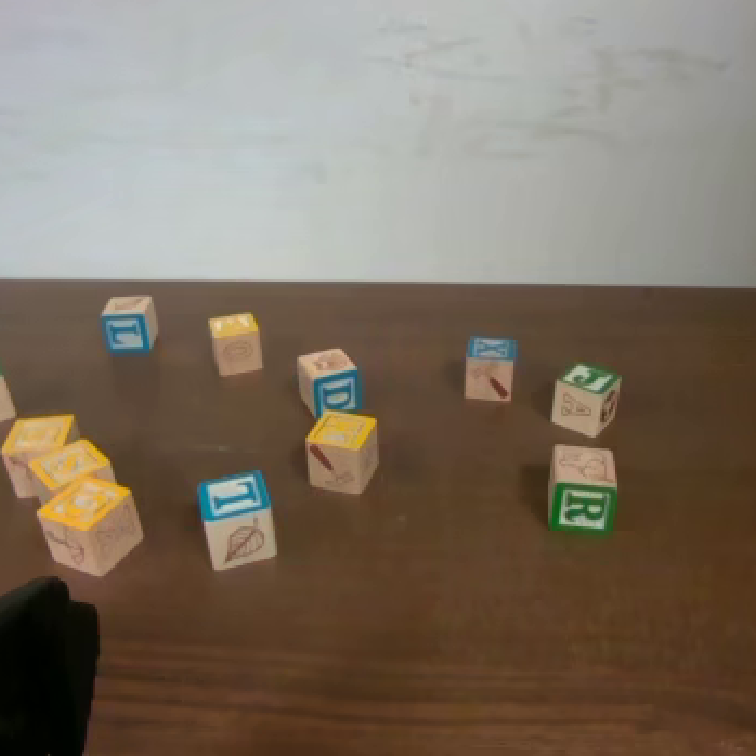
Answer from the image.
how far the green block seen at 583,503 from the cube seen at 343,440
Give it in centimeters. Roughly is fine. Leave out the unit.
12
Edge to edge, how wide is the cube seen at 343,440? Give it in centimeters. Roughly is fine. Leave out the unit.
4
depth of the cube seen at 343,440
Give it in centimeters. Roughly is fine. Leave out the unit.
36
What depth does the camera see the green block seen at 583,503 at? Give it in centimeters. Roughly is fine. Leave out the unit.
34
